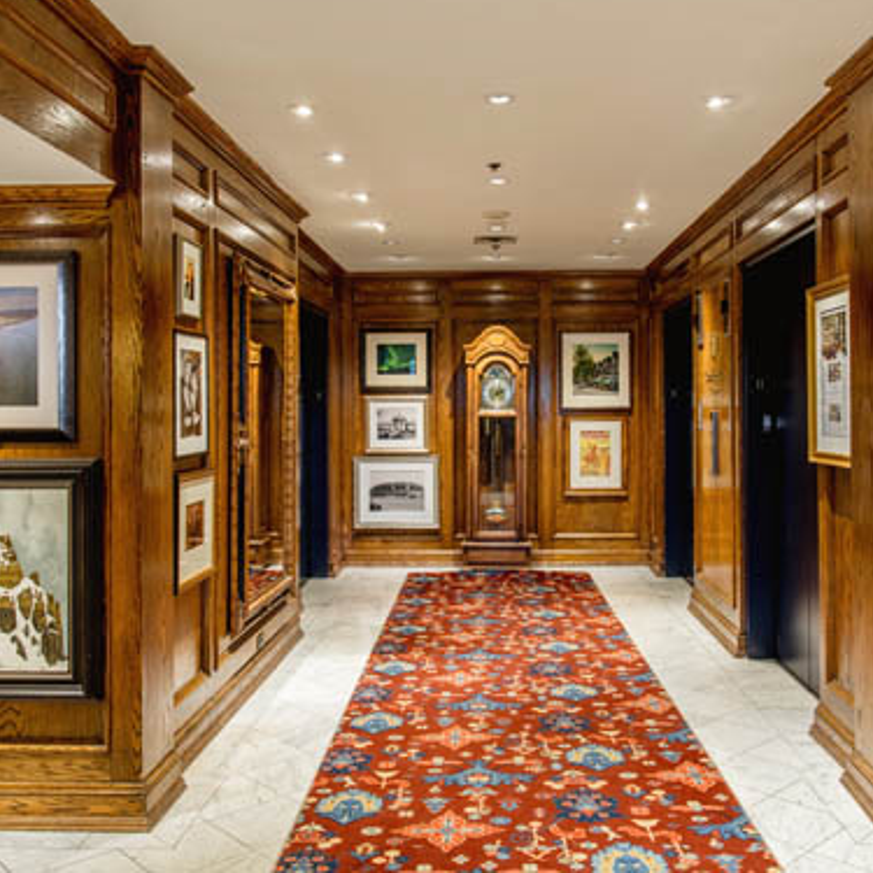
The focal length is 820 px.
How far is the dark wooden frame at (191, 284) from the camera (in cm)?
341.8
